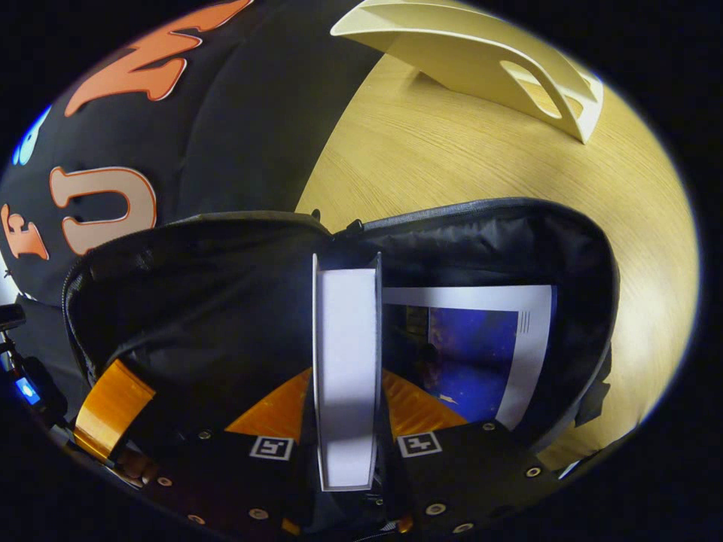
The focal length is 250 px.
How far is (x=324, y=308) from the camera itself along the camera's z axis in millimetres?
126

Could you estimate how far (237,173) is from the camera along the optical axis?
0.457 meters

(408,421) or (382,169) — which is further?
(382,169)

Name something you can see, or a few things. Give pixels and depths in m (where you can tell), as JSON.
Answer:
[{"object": "blue-covered book", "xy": [477, 350], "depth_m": 0.174}, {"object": "table", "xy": [455, 158], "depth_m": 0.240}, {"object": "white-edged book", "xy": [346, 339], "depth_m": 0.122}, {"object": "bookshelf", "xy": [477, 53]}, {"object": "schoolbag", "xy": [214, 293]}]

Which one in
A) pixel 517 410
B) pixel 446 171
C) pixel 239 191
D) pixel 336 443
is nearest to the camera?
pixel 336 443

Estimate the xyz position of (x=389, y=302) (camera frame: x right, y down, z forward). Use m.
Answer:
(0.031, 0.039, 0.259)

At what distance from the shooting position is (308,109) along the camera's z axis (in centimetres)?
40.4

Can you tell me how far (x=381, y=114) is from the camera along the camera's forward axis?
13.68 inches

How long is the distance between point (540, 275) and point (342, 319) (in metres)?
0.145

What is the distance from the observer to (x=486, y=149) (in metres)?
0.205

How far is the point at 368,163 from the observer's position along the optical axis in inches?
14.93

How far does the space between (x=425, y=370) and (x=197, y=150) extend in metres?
0.574

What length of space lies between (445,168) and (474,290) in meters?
0.171

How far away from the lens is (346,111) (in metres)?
0.444

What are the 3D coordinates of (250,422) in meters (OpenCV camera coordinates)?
(-0.044, 0.071, 0.073)

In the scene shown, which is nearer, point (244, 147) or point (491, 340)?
point (491, 340)

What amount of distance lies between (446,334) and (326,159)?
495mm

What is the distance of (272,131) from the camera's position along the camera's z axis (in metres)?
0.411
